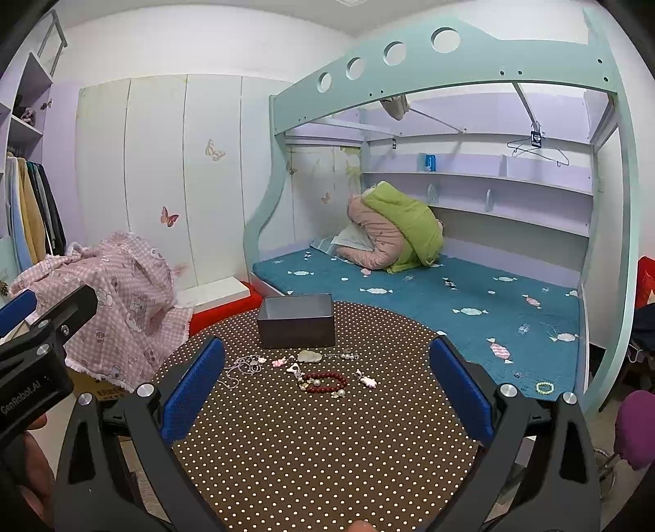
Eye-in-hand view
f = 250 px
Operator: Please tell me the depth of the surface at x=365, y=155 as seen from the camera.
A: 214 cm
B: 401 cm
C: 752 cm
D: 1411 cm
Robot: A
Operator: In three-dimensional space, how far apart are the surface at x=365, y=155 and the surface at x=145, y=122?
A: 183 cm
B: 614 cm
C: 335 cm
Robot: A
Operator: How far is the surface at x=210, y=68 away from the surface at x=423, y=190?
A: 182 cm
B: 127 cm
Robot: A
Operator: I'm wondering how far the surface at x=357, y=242 is from the surface at x=166, y=143.
A: 144 cm
B: 288 cm
Robot: A
Operator: Work out how far the surface at x=421, y=140 is from the camera's viewpoint.
A: 89 cm
B: 170 cm
Robot: B
Operator: distance camera the surface at x=357, y=242
A: 249 cm
B: 532 cm
C: 171 cm
D: 364 cm
Robot: C
Operator: Which one's further back, the surface at x=423, y=190 or the surface at x=166, y=143?
A: the surface at x=423, y=190
B: the surface at x=166, y=143
Robot: A
